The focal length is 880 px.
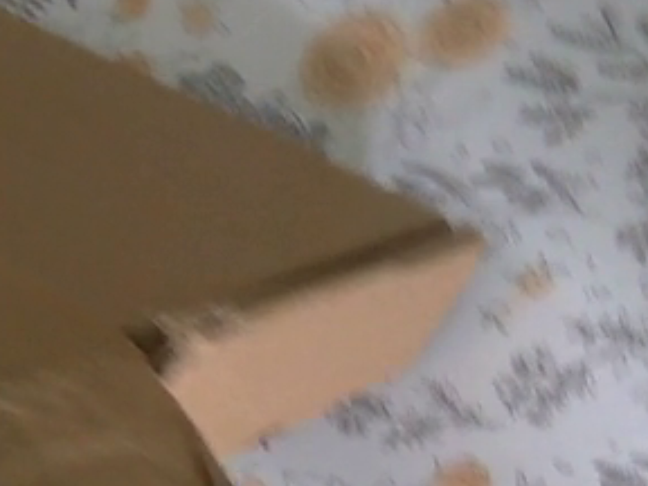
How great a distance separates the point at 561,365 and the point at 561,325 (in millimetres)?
13

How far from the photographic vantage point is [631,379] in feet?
0.90

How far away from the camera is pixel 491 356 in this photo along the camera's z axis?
29.2 centimetres

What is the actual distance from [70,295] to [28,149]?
0.236ft

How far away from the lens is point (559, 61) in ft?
1.03

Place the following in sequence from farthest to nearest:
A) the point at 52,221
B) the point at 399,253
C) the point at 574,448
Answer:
1. the point at 574,448
2. the point at 399,253
3. the point at 52,221

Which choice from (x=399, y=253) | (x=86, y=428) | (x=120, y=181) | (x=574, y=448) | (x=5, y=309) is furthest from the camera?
(x=574, y=448)

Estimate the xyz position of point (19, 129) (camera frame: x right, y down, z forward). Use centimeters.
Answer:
(-7.9, -2.9, 22.1)

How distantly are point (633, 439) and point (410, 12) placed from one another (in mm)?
171

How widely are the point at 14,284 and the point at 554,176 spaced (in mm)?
202

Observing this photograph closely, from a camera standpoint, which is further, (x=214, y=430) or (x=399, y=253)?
(x=399, y=253)

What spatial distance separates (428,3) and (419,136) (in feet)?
0.17

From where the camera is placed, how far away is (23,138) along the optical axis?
0.22m

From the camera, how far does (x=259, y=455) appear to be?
1.018 feet

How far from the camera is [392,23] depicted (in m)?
0.34

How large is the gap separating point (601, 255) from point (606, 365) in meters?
0.04

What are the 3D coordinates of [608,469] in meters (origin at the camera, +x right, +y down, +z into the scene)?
(0.083, 0.067, 0.270)

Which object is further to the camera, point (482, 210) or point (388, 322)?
point (482, 210)

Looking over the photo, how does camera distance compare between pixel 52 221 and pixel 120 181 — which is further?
pixel 120 181

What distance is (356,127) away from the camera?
13.20 inches

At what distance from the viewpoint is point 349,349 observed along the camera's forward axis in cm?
23.1

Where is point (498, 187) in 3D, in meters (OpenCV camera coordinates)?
(0.057, -0.018, 0.309)

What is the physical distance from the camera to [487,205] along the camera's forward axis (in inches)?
12.12
